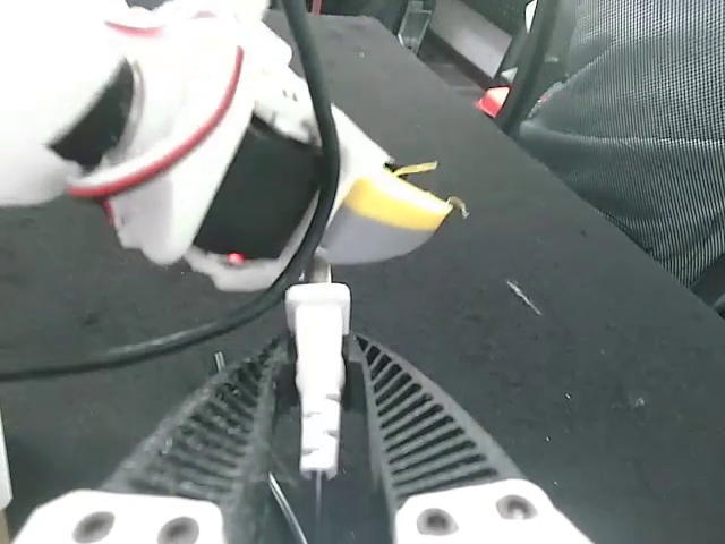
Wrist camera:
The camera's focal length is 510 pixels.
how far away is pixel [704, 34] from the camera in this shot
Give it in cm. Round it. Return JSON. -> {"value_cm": 52}
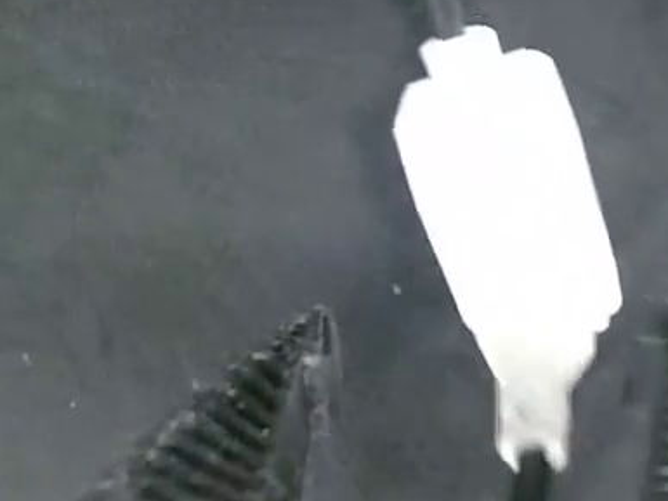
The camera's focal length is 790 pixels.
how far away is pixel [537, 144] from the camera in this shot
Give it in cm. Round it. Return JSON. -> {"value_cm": 14}
